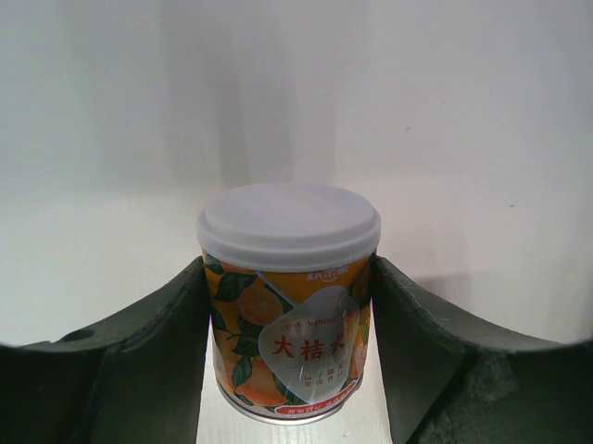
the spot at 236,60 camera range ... 20.0 cm
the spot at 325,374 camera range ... 12.6 cm
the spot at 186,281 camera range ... 11.5 cm
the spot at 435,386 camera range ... 7.7 cm
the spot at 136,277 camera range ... 21.7 cm
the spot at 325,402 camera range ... 13.1 cm
